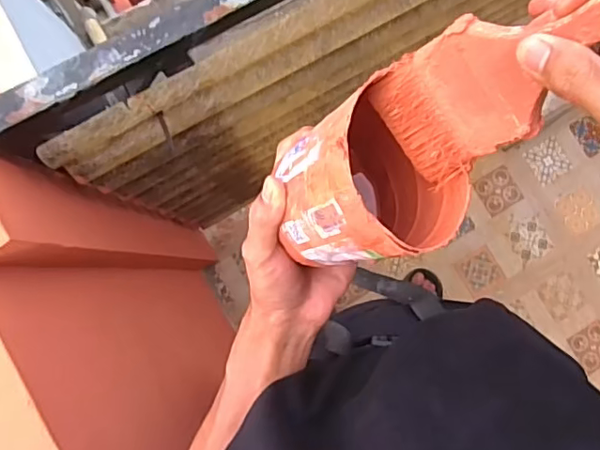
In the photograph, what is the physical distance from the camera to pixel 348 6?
0.660 meters

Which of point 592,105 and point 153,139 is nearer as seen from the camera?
point 592,105

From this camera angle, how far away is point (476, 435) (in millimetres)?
290

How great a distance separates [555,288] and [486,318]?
1200mm

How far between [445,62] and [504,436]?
19.6 centimetres

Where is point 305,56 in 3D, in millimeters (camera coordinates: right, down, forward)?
(14, -224, 731)

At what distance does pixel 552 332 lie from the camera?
1.434 metres

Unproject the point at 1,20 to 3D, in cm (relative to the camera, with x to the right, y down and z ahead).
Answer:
(-80.4, -57.1, 165.0)

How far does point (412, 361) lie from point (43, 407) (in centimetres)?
35.3

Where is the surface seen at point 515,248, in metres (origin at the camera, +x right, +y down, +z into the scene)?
(0.608, 0.063, 1.469)

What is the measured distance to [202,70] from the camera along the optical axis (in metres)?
0.645

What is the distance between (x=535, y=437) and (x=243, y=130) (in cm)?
66.8

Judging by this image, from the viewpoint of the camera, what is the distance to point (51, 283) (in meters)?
0.617

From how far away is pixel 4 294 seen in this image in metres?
0.556

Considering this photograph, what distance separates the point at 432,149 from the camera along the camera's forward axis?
0.294 metres

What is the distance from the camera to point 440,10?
0.805m

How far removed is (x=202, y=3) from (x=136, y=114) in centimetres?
15.0

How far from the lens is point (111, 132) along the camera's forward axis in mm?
658

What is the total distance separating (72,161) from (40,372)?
0.813ft
